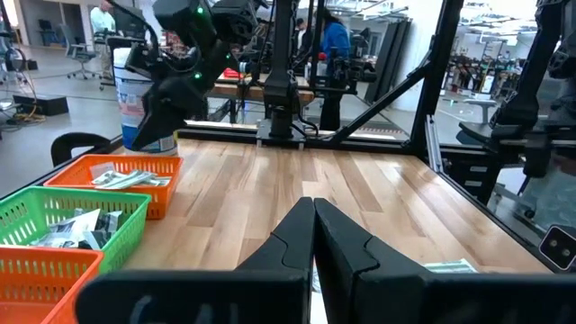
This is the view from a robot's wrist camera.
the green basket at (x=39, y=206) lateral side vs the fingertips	Left
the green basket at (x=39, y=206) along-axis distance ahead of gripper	22.0 cm
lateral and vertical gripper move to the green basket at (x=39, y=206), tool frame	Left 32.1 cm; down 11.4 cm
